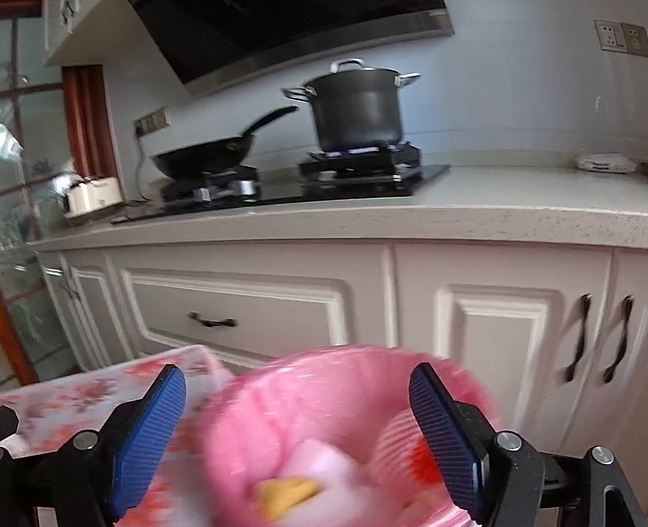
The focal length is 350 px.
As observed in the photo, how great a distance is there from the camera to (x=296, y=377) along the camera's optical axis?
1.185 feet

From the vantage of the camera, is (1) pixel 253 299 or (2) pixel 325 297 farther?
(1) pixel 253 299

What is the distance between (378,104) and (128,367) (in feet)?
2.17

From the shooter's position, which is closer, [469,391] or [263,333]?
[469,391]

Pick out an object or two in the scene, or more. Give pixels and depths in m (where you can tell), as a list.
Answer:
- dark lidded stockpot (356, 108): 0.630 m
- yellow sponge (287, 494): 0.259 m
- white foam sheet (330, 474): 0.301 m
- bin (238, 480)
- black frying pan (204, 154): 0.831 m
- speckled stone countertop (524, 211): 0.337 m

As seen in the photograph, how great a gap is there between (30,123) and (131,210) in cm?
84.4

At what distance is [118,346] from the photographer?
0.98m

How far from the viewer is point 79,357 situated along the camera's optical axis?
1.30 meters

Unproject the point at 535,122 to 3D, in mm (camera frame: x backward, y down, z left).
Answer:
(-758, -373, -561)

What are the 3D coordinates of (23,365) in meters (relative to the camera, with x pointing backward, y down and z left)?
(-1.170, 0.471, 1.417)

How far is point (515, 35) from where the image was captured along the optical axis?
0.69 m

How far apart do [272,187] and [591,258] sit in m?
0.59

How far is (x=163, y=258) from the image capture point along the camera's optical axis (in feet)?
2.27

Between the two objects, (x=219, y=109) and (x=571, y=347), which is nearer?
(x=571, y=347)

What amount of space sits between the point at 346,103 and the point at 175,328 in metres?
0.62

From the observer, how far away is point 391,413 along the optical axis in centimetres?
37.7

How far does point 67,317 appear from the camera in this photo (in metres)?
1.18

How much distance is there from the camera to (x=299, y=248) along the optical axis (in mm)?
521
